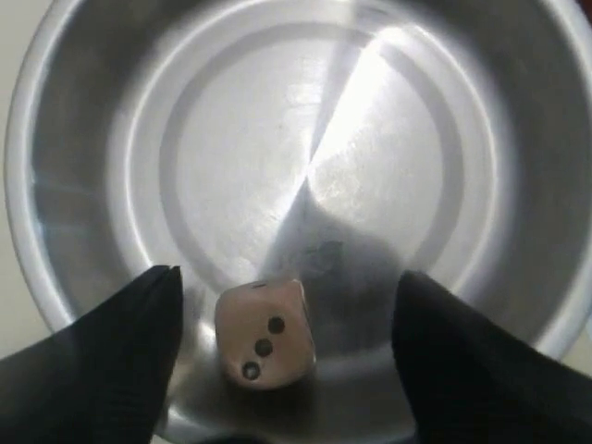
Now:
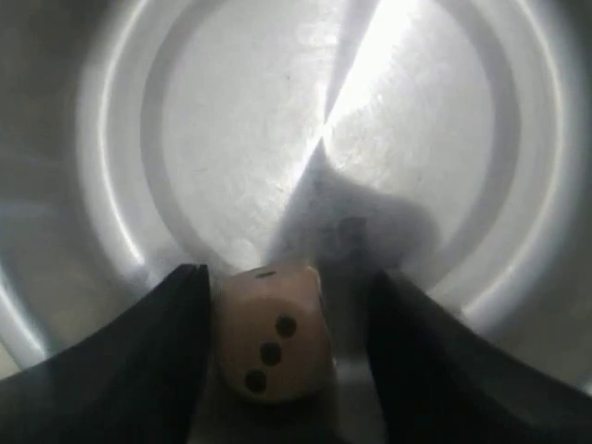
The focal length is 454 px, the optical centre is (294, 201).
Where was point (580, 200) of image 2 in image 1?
[510, 228]
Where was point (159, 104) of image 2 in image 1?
[174, 146]
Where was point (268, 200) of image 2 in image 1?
[263, 225]
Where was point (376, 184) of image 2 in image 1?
[351, 214]
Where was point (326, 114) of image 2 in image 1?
[311, 156]
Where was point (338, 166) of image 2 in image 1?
[320, 199]
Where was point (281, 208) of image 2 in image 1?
[274, 233]
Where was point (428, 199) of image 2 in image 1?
[392, 226]
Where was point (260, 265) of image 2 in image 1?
[256, 279]
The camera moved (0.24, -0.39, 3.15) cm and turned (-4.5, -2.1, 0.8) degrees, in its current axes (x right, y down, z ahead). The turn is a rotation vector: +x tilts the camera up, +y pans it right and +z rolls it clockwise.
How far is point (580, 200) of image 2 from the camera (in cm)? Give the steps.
Same point in image 1: (510, 228)
Lens distortion: small
With the camera's turn undone = (510, 228) rotated by (4.5, 2.1, -0.8) degrees = (531, 189)
Disparity in x = 531 - 580 = -49 px
Pixels from centre = 531 - 294 = 237 px
Depth = (focal length * move right - pixels from centre * move ahead) / disparity = (454 * 0.24 - 237 * 3.15) / (-49) = (108.96 - 746.55) / (-49) = -637.59 / (-49) = 13.0 cm
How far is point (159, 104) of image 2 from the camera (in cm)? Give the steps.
Same point in image 1: (174, 146)
Lens distortion: small
With the camera's turn undone = (174, 146) rotated by (4.5, 2.1, -0.8) degrees = (189, 112)
Disparity in x = 189 - 159 = 30 px
Pixels from centre = 189 - 294 = -105 px
Depth = (focal length * move right - pixels from centre * move ahead) / disparity = (454 * 0.24 - (-105) * 3.15) / 30 = (108.96 - (-330.75)) / 30 = 439.71 / 30 = 14.7 cm
